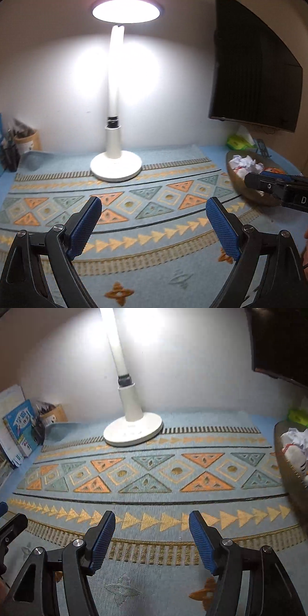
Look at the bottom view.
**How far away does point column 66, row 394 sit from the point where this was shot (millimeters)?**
Roughly 406 mm.

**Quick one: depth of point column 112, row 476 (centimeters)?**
Roughly 26.0 cm.

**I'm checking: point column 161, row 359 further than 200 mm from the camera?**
yes

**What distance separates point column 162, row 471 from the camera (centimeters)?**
24.9 cm.

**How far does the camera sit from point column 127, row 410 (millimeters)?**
Roughly 366 mm.

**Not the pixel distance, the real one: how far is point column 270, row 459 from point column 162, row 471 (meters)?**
Around 0.226 m, point to point.

